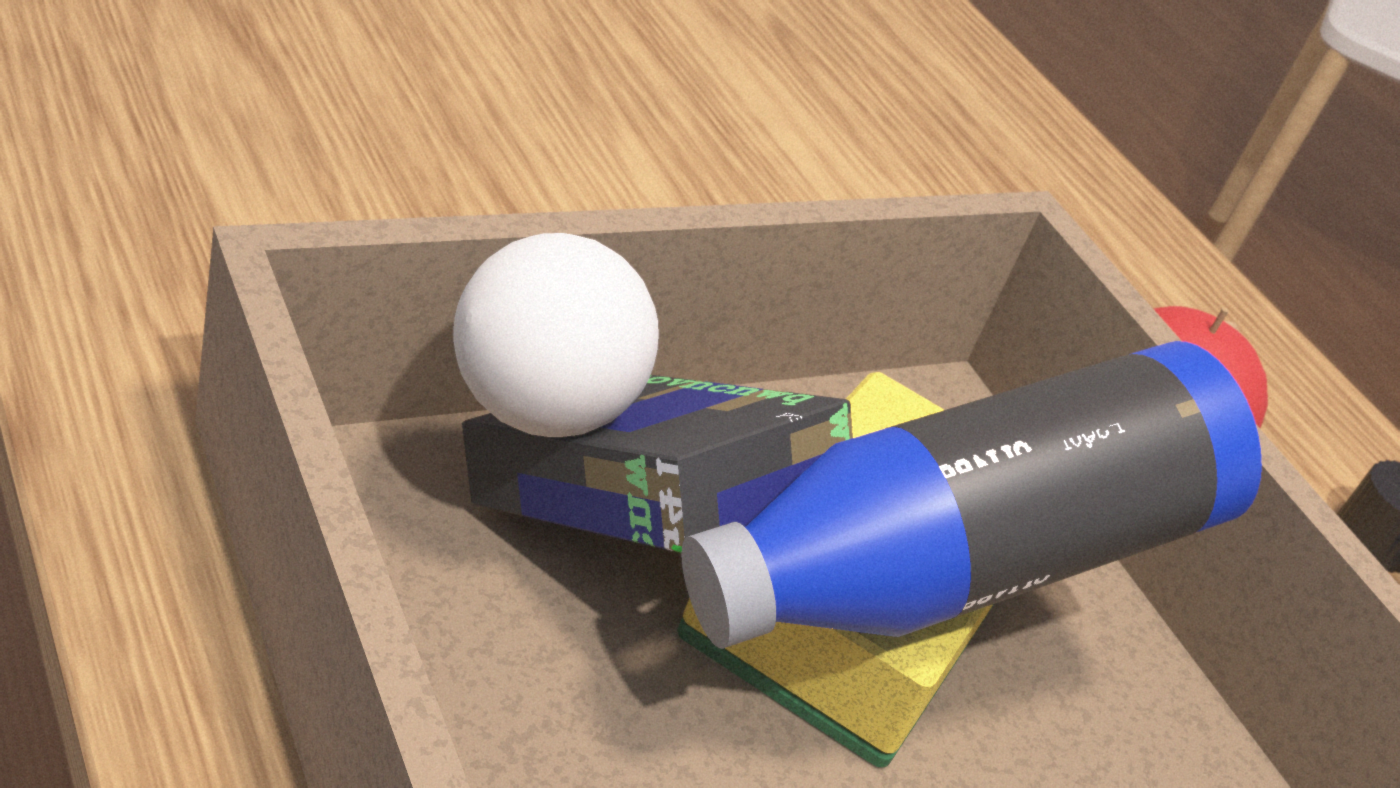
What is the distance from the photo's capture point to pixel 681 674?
47.6 centimetres

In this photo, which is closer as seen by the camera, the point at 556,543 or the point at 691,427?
the point at 691,427

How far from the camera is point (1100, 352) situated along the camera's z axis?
1.851ft

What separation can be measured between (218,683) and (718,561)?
0.459 ft

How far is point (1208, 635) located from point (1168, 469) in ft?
0.395

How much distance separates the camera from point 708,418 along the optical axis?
46.5 centimetres

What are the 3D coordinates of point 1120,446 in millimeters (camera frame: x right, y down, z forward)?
(111, 14, 431)

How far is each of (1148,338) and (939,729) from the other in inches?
6.01

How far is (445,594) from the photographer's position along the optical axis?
0.474 metres

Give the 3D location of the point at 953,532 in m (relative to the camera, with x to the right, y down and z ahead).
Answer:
(0.064, 0.035, 0.414)

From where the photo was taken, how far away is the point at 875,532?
1.348 feet

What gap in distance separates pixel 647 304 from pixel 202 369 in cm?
14.1

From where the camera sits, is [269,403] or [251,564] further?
[251,564]

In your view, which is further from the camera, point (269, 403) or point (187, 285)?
point (187, 285)

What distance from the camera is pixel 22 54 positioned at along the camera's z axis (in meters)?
0.621

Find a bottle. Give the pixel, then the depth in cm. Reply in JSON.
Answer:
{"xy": [987, 501], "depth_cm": 41.7}

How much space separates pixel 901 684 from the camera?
44.8cm

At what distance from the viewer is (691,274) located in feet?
1.748
